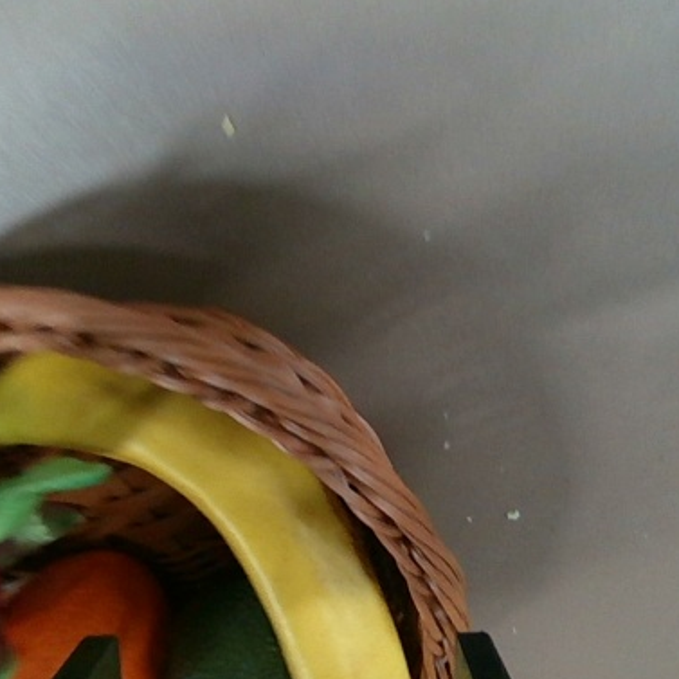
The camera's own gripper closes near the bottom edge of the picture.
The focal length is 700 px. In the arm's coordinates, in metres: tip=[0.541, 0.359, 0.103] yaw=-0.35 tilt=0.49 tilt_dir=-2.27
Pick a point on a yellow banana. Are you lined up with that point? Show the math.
Yellow banana: at (276, 514)
Where the gripper would land: (321, 529)
Gap right in the picture ≈ -0.013 m
Gap up in the picture ≈ 0.005 m
Picture right, in the arm's axes = (cos(yaw), sin(yaw)) = (cos(-0.35), sin(-0.35)) = (0.939, -0.343)
Picture up, in the arm's axes = (-sin(yaw), cos(yaw)) = (0.343, 0.939)
Move = gap right * picture right + gap up * picture up = -0.013 * (0.939, -0.343) + 0.005 * (0.343, 0.939) = (-0.010, 0.009) m
New position = tip + move = (0.541, 0.359) + (-0.010, 0.009) = (0.531, 0.368) m
Length of the move = sqrt((-0.010)^2 + 0.009^2) = 0.013 m
Lined up (within 0.02 m)? 0.013 < 0.02, so yes
